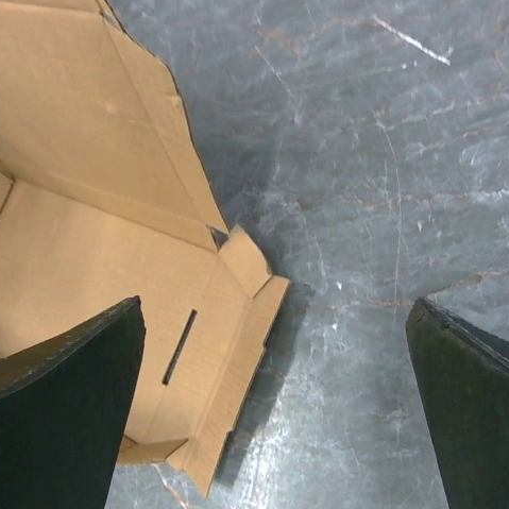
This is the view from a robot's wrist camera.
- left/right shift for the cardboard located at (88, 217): left 0.137 m
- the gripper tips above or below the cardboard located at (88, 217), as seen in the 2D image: below
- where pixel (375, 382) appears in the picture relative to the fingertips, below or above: below
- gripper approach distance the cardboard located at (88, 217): 0.151 m
